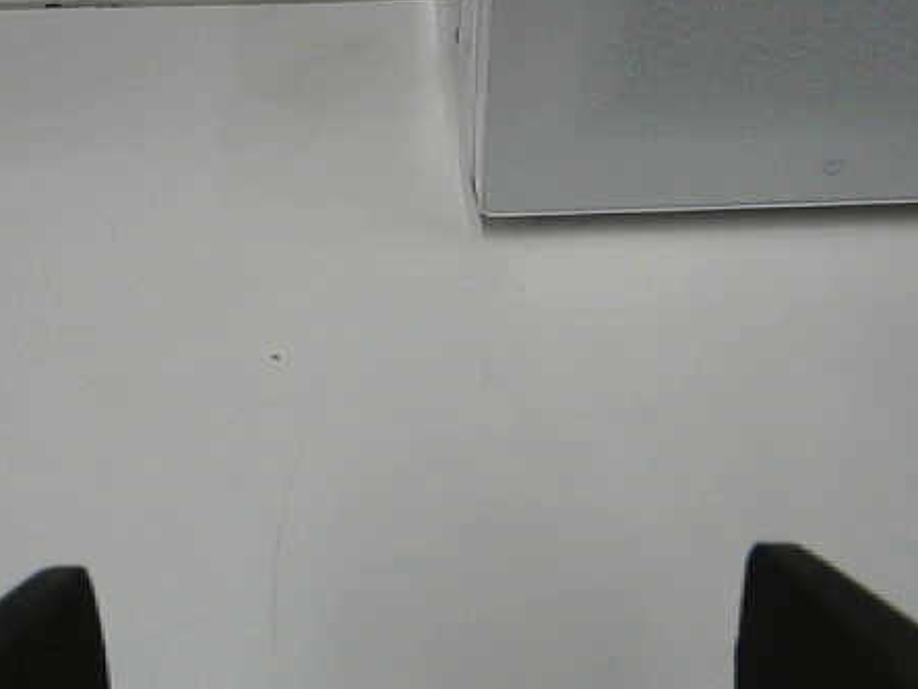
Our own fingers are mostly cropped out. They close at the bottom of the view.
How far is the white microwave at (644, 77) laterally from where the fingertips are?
4.2 inches right

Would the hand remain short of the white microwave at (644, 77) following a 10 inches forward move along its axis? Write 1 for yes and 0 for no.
1

